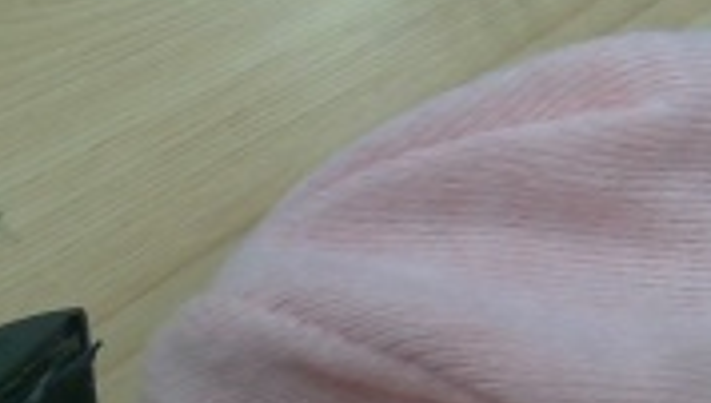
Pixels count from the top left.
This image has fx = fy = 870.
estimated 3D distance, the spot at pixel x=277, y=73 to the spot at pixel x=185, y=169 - 3.7 centimeters
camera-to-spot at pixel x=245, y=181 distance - 20.6 centimeters
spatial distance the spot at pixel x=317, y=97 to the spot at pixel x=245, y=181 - 3.0 centimeters
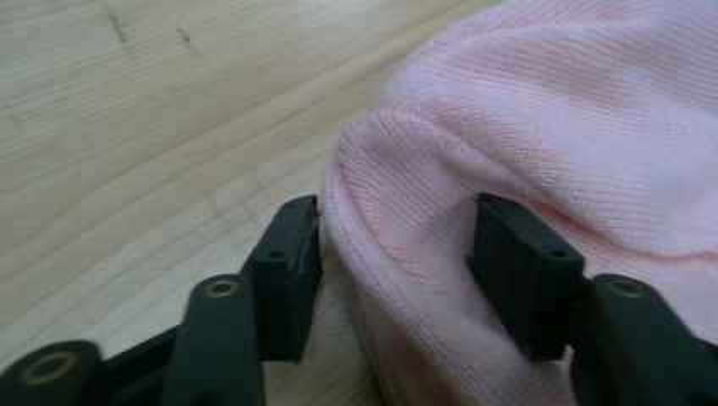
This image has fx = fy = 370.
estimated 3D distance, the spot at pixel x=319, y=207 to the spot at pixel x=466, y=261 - 4.3 centimeters
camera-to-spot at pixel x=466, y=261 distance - 10.2 centimeters
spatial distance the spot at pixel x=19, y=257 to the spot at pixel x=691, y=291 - 19.4 centimeters
